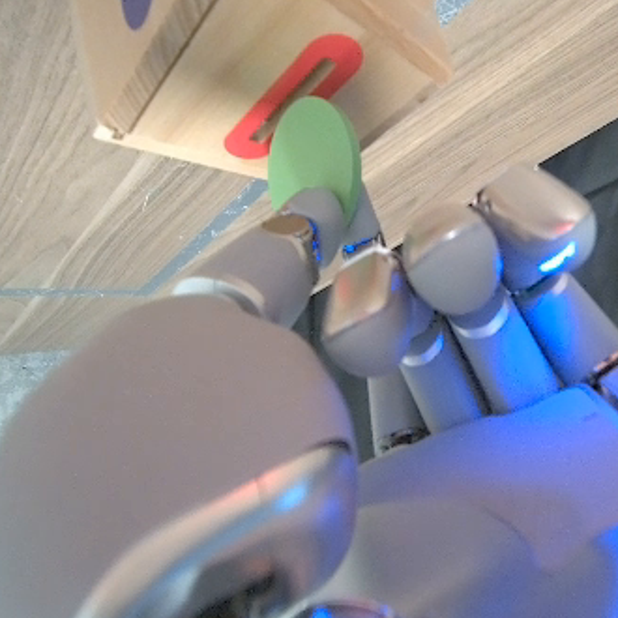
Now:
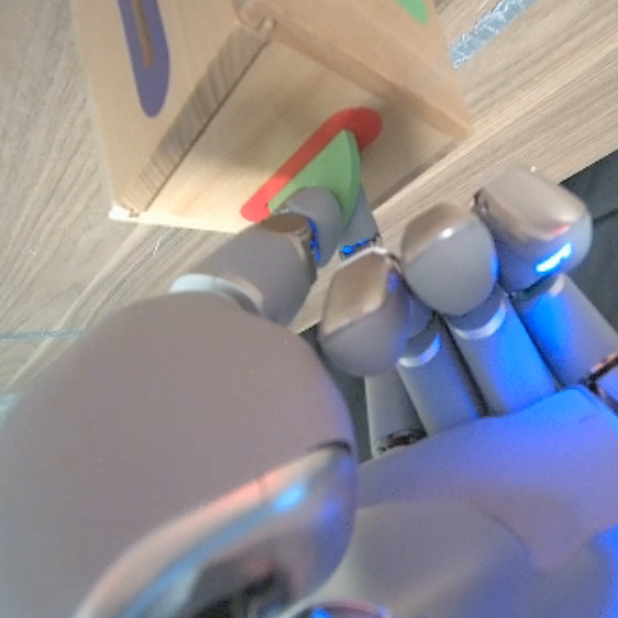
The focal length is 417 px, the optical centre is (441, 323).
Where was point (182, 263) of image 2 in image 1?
[173, 225]
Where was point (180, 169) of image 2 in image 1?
[164, 87]
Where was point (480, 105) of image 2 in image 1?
[471, 64]
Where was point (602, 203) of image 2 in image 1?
[595, 177]
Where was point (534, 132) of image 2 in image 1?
[526, 96]
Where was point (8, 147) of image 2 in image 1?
out of view
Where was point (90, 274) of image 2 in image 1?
[79, 227]
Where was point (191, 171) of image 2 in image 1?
[176, 90]
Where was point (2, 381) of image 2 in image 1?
out of view
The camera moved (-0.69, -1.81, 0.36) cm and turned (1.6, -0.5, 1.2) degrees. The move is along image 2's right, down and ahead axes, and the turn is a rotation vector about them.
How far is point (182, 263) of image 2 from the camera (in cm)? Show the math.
Match in image 1: (173, 225)
Lens distortion: small, but non-square pixels can throw off triangulation
Depth by eye ≈ 34.8 cm
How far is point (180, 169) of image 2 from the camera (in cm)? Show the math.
Match in image 1: (164, 87)
Lens distortion: small, but non-square pixels can throw off triangulation
Depth by eye ≈ 12.1 cm
